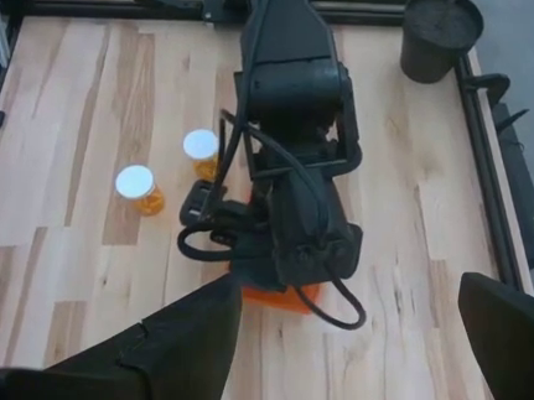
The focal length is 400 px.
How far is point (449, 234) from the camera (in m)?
0.569
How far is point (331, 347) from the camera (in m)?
0.499
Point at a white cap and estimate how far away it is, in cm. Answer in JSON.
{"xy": [134, 183], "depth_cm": 49.1}
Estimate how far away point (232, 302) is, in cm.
9.5
